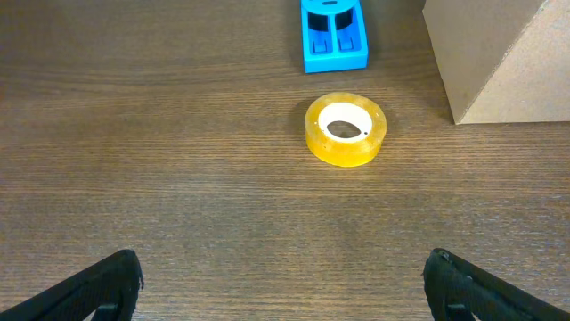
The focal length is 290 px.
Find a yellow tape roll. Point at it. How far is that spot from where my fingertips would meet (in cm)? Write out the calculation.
Where the fingertips would meet: at (283, 263), depth ≈ 9.5 cm
Yellow tape roll: at (347, 107), depth ≈ 21.2 cm
Forward = object depth - fingertip depth = 21.2 - 9.5 = 11.7 cm
Right of the fingertips ≈ 4.6 cm
Down from the fingertips ≈ -7.3 cm
Distance = sqrt(forward^2 + right^2 + down^2) = sqrt(11.7^2 + 4.6^2 + (-7.3)^2) = 14.5 cm
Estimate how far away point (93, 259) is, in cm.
19.4
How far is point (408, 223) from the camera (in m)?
0.185
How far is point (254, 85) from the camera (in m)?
0.254
